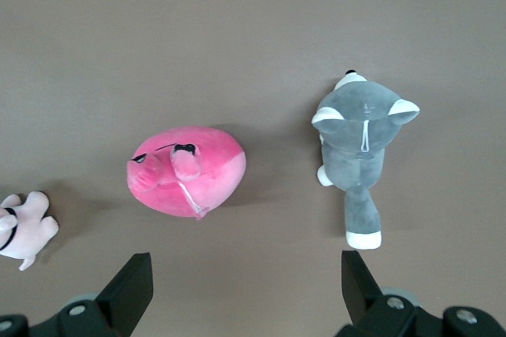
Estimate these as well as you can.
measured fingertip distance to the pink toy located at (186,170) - 0.266 m
